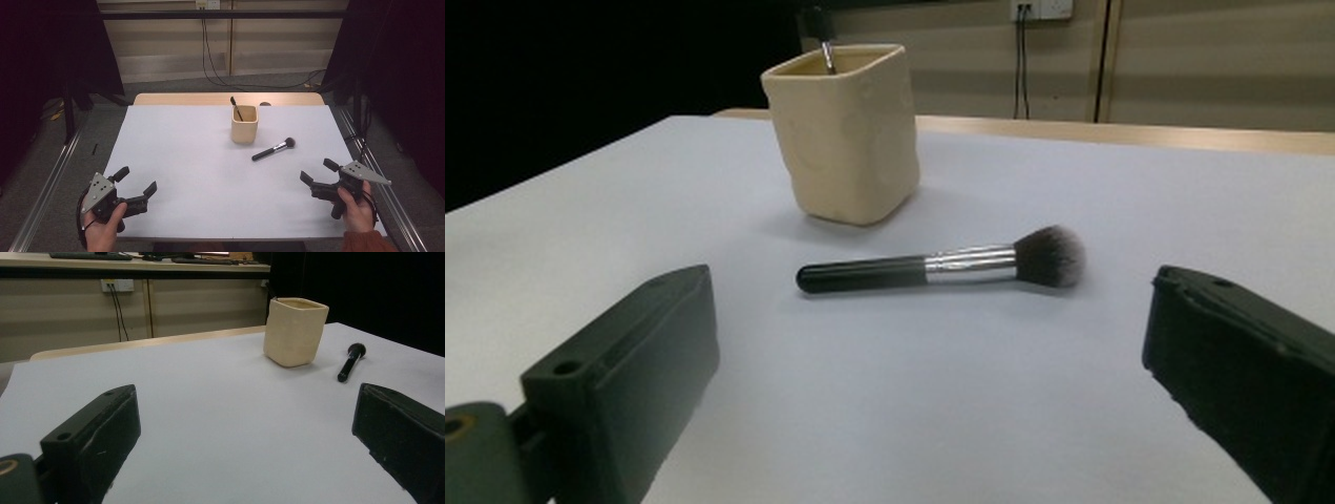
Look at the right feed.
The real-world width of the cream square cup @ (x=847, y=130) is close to 9.6 cm.
